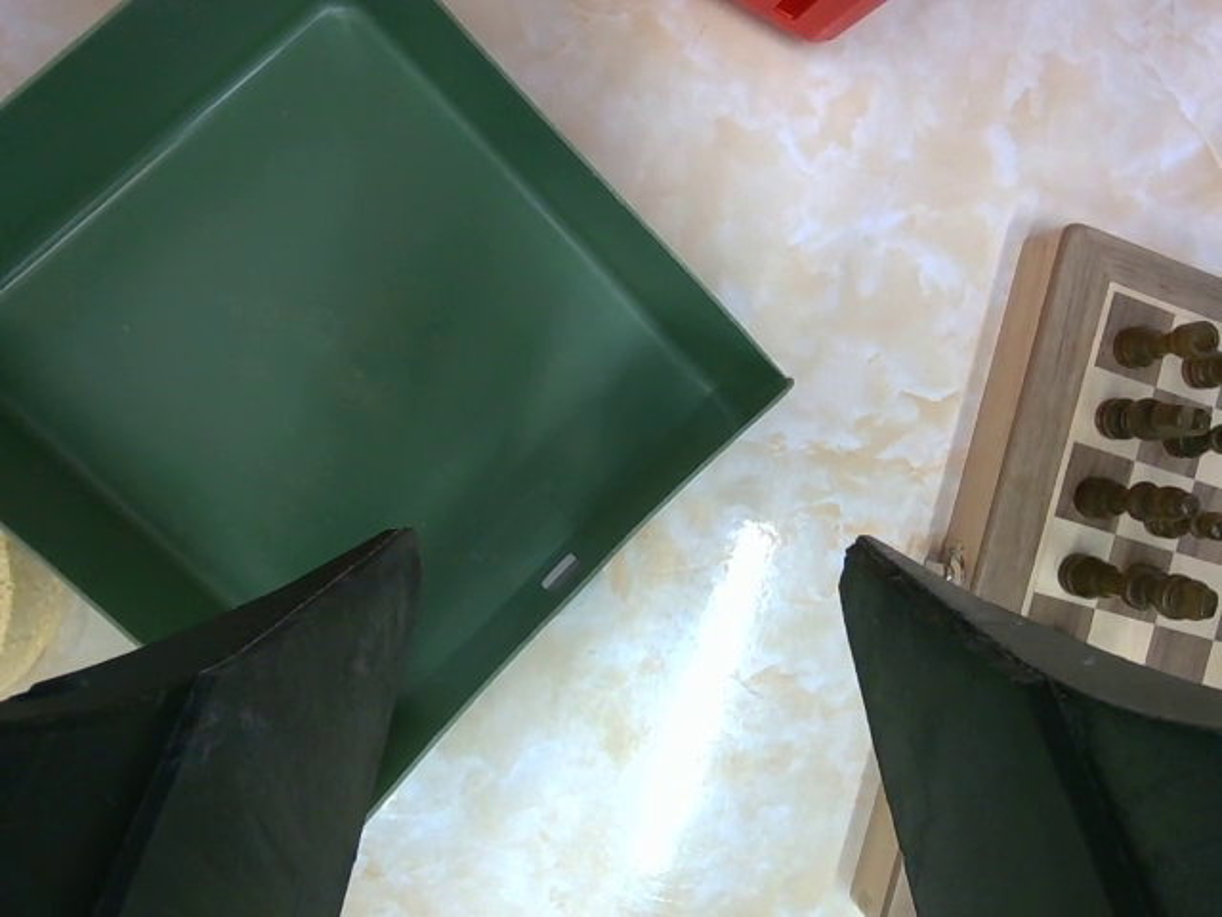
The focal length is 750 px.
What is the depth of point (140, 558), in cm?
23.3
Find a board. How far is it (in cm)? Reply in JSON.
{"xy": [1083, 285], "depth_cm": 28.9}
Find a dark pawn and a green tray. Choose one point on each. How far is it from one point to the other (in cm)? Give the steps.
Dark pawn: pixel (1138, 348), depth: about 28.7 cm
Green tray: pixel (325, 300), depth: about 25.7 cm
Gap in the image plane: about 30.4 cm
Depth gap = 28.7 - 25.7 = 3.0 cm
Total distance = sqrt(gap in the image plane^2 + depth gap^2) = sqrt(30.4^2 + 3.0^2) = 30.5 cm
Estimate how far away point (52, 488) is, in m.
0.22
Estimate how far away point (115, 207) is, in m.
0.24
